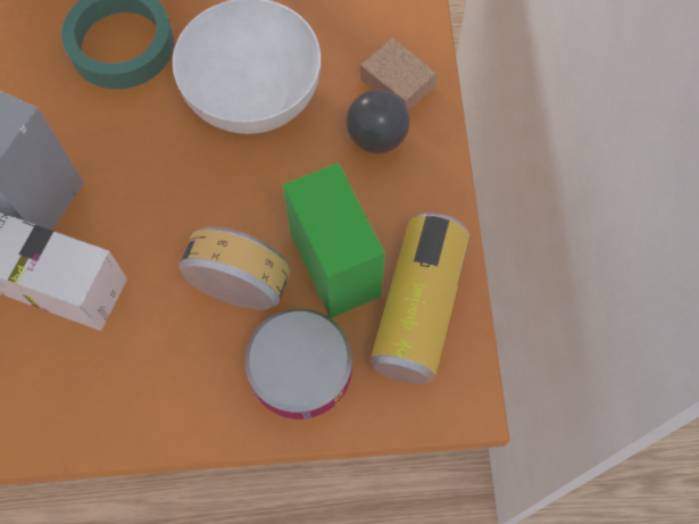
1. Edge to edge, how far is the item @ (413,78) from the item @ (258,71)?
0.041m
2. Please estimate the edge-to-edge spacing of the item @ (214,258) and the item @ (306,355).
0.007m
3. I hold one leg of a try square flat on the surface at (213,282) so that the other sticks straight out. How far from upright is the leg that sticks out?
90 deg
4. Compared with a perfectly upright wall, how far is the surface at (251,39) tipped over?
42 deg
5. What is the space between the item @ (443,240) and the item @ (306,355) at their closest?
0.014m
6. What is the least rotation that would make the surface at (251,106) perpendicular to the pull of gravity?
0 deg
